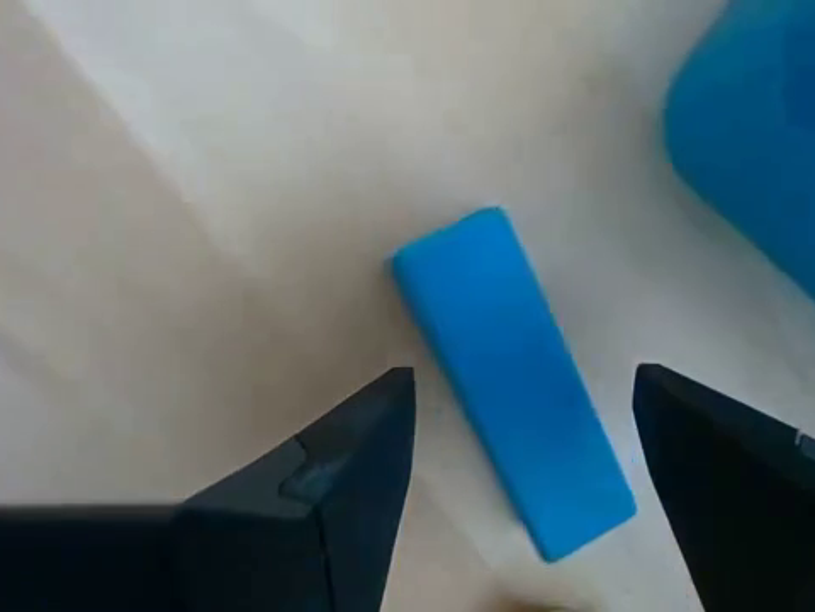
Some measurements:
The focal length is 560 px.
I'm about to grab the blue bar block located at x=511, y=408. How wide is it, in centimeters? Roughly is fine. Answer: 3 cm
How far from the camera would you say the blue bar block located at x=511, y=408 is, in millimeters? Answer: 121 mm
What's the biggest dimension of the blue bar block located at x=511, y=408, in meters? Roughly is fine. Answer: 0.08 m
